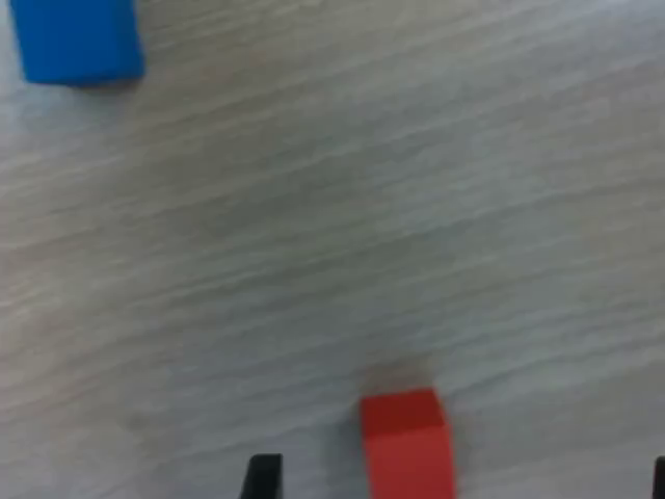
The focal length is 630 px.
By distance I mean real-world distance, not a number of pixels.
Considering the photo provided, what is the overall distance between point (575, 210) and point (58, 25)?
0.16 m

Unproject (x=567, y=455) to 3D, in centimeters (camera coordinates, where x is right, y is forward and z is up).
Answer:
(8.0, 21.9, -7.0)

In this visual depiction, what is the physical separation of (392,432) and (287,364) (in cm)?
4.2

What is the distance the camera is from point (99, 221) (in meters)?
0.20

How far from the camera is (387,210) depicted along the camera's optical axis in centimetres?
19.9

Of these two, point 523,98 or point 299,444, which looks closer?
point 523,98

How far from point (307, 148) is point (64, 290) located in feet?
0.29

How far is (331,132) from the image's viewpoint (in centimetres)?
19.4

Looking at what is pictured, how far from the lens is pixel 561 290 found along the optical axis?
0.675 ft

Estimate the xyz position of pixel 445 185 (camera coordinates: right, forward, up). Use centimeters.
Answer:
(3.5, 19.8, 2.0)

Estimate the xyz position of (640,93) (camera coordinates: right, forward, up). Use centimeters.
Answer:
(9.3, 19.3, 4.8)

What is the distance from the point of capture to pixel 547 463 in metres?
0.22

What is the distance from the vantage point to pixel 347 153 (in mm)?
195

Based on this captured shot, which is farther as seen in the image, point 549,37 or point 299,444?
point 299,444

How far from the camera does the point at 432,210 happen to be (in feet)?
0.65

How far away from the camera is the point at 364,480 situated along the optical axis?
219 mm

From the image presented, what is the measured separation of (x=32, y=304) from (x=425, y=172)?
13.1 centimetres

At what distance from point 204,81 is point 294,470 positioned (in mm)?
131

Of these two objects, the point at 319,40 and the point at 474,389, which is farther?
the point at 474,389

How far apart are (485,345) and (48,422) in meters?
0.15

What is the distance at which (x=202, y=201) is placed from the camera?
0.648ft
